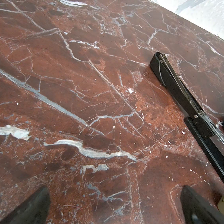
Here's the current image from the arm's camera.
The axial distance from the jaws to the stapler near x=171, y=86 is 20 centimeters.
Horizontally, the stapler near x=171, y=86 is offset from the gripper to the right.
As shown by the wrist cam, the gripper reaches the stapler near x=171, y=86 in aim by moving up.
